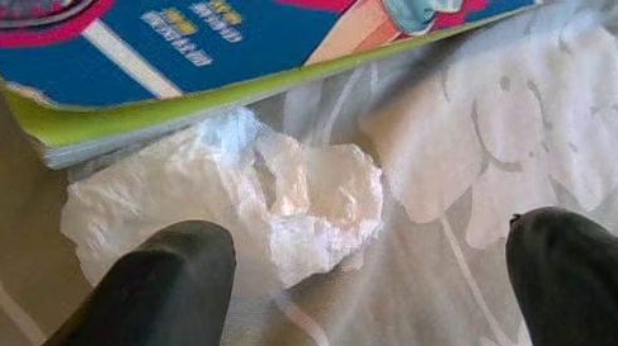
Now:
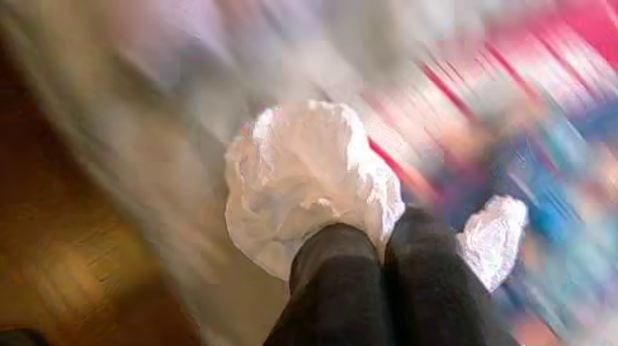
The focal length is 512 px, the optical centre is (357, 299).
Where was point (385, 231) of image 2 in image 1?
moved
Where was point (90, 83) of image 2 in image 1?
out of view
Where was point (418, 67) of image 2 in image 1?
out of view
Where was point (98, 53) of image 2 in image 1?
out of view
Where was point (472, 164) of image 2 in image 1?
out of view
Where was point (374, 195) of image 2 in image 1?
moved
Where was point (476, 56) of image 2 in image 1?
out of view
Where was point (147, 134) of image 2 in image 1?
out of view
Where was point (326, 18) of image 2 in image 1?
out of view
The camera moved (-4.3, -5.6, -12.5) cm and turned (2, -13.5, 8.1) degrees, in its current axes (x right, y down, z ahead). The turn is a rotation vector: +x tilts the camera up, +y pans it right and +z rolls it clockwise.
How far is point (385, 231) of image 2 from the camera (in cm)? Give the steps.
Same point in image 1: it moved, so can't triangulate
Depth ≈ 9.5 cm
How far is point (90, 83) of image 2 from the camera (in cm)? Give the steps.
Same point in image 1: out of view, so can't triangulate
Depth ≈ 24.7 cm
